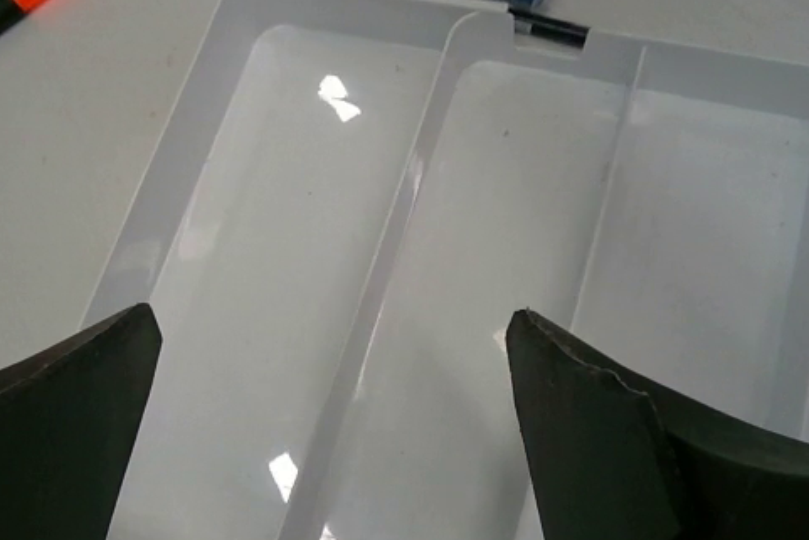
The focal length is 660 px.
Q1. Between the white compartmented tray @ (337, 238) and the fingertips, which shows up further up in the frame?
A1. the white compartmented tray @ (337, 238)

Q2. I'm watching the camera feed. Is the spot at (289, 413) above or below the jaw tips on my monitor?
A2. below

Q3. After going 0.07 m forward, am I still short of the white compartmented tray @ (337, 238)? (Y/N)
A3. Y

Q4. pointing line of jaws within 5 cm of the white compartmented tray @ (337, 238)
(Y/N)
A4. N

